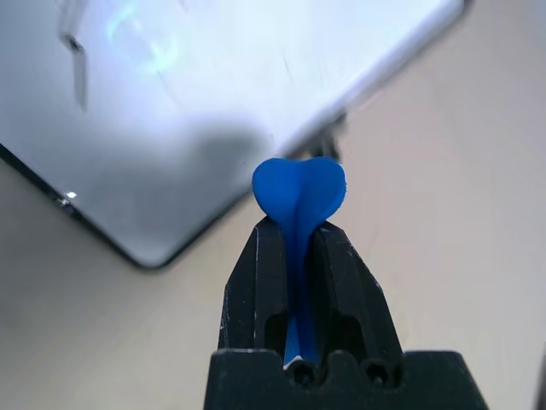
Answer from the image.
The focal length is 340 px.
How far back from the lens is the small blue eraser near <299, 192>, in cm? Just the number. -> 11.4
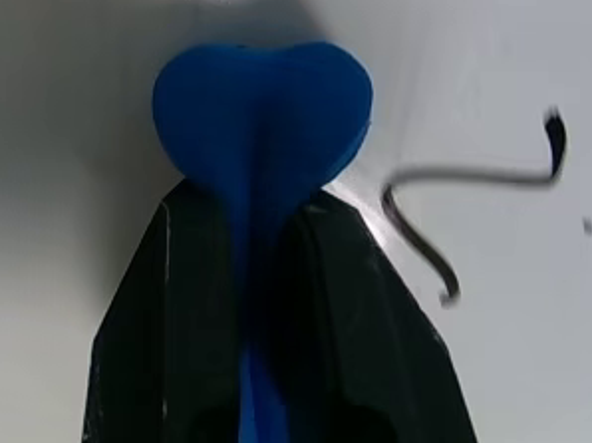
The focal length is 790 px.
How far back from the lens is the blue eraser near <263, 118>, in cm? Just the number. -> 11.4
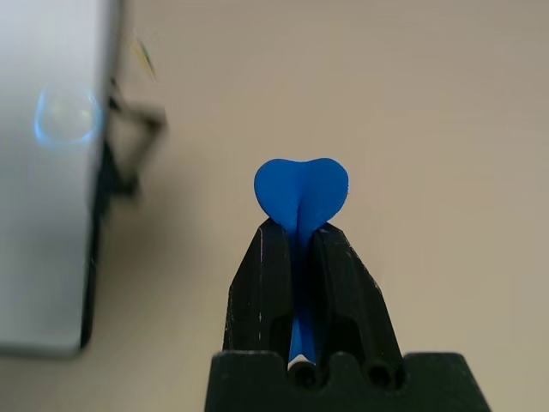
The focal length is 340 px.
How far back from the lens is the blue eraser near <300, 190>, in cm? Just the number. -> 11.5
